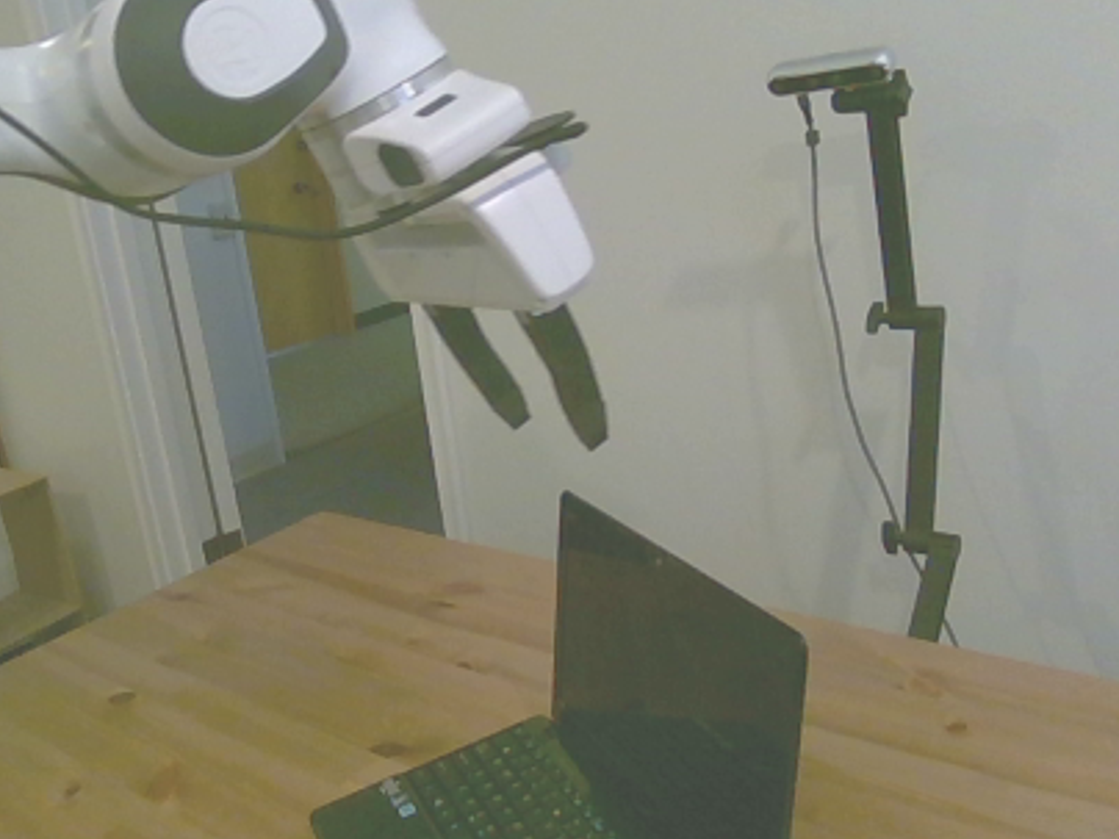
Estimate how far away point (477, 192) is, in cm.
51.7
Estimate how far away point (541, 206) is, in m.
0.53
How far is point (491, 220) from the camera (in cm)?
51.7
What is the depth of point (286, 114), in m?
0.50
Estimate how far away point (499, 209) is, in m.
0.52
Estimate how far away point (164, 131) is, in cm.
47.8
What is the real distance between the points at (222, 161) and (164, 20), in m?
0.07
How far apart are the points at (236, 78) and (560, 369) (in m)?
0.23
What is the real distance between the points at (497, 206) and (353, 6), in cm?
12.0
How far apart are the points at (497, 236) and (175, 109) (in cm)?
15.5
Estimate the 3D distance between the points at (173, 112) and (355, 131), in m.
0.10
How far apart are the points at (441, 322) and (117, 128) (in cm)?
23.6
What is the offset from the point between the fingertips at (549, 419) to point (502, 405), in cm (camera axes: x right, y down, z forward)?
-2.8, -0.8, 2.9
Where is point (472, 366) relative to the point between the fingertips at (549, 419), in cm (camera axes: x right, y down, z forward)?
-4.7, -3.2, 1.6
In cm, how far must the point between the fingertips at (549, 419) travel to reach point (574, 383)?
6.3
